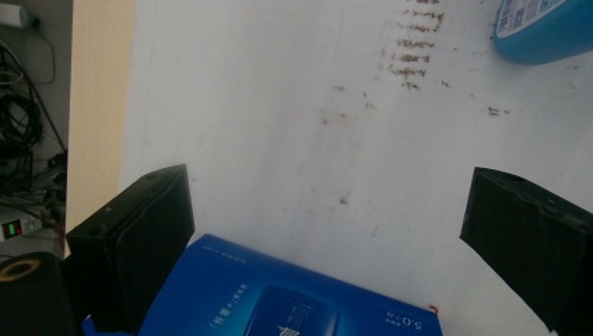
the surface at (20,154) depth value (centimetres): 117.0
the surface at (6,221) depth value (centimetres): 113.9
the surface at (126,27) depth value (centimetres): 32.0
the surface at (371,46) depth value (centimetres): 25.4
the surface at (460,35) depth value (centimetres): 23.7
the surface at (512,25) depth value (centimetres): 19.8
